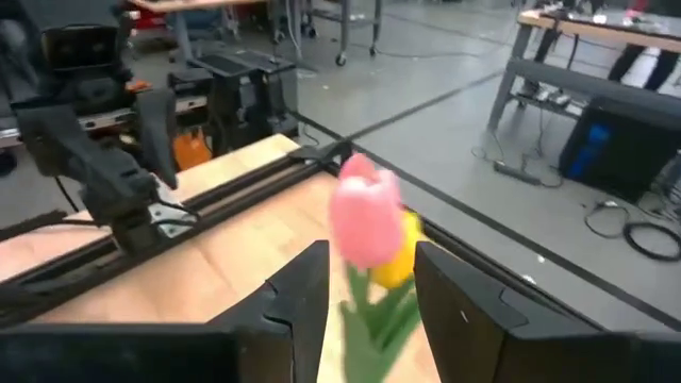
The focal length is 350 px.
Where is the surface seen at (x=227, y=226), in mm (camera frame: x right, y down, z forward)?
(-200, 57, 590)

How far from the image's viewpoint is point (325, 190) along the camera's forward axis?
676 mm

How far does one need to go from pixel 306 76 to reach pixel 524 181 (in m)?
2.233

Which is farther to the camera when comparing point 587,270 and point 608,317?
point 587,270

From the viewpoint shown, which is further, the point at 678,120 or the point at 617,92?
the point at 617,92

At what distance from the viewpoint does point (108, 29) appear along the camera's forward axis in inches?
9.20

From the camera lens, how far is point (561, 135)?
2.585m

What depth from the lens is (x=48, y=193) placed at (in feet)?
6.328

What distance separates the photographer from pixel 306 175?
70.2cm

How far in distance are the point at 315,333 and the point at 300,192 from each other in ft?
1.956

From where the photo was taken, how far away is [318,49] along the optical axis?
4032 mm

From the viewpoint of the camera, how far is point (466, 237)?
1.753 metres

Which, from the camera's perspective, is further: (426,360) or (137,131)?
(426,360)

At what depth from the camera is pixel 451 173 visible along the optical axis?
7.116ft

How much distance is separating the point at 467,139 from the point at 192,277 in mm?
2355

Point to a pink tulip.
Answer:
(365, 217)

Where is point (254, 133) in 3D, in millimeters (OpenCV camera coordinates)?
(-591, -399, 2288)

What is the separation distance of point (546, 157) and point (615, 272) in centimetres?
97.3
